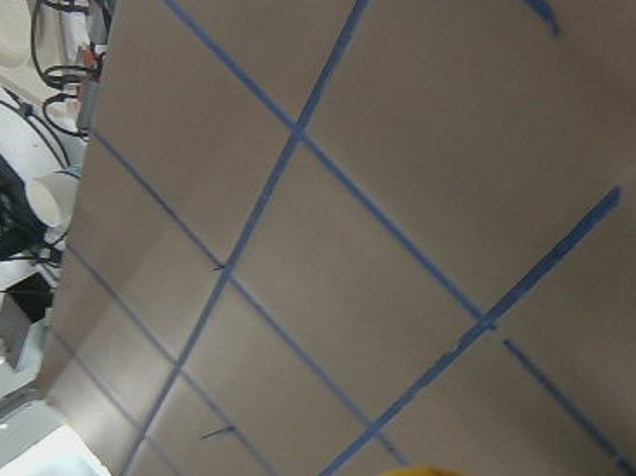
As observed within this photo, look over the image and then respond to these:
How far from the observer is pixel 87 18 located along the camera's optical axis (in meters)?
0.928

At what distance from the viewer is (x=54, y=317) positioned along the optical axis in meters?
1.251

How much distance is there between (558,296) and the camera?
24.12 inches

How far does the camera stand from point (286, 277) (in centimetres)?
82.8

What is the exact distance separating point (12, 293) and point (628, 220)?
1.095 meters

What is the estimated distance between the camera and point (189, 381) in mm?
1068

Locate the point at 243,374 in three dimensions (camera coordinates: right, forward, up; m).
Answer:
(-0.090, 0.973, -0.165)

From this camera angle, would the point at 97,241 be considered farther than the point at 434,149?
Yes

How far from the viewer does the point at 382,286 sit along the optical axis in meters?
0.742

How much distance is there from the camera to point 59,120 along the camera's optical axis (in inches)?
41.94

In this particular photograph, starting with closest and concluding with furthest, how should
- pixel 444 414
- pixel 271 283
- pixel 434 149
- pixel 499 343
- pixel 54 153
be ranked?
pixel 434 149 < pixel 499 343 < pixel 444 414 < pixel 271 283 < pixel 54 153

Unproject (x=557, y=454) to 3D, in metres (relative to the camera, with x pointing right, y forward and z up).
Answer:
(0.209, 0.689, -0.190)

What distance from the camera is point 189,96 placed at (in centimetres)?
79.4

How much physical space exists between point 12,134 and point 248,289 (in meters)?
0.548

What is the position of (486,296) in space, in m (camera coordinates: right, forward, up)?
(0.140, 0.663, -0.049)

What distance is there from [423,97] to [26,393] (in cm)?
109.2

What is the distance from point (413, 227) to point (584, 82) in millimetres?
208

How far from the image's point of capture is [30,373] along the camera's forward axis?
147.8 cm

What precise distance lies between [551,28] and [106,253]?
69.9cm

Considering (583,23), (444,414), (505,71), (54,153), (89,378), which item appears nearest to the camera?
(583,23)

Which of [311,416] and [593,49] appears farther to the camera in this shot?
[311,416]

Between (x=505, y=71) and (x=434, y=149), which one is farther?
(x=434, y=149)

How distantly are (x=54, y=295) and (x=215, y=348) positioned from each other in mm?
360
